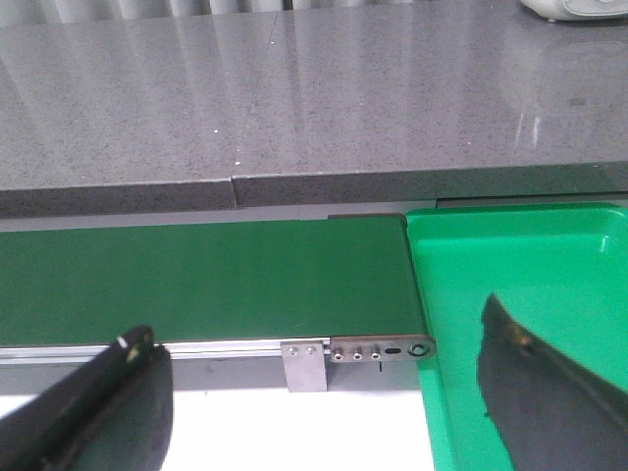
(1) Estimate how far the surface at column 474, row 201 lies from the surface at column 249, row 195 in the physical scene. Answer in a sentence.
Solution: I'd say 0.251 m.
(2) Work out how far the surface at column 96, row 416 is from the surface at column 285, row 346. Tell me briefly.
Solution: About 0.305 m apart.
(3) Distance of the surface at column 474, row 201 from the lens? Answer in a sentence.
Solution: The camera is 0.542 m from the surface at column 474, row 201.
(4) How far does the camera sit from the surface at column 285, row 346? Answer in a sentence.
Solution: It's 0.382 m away.
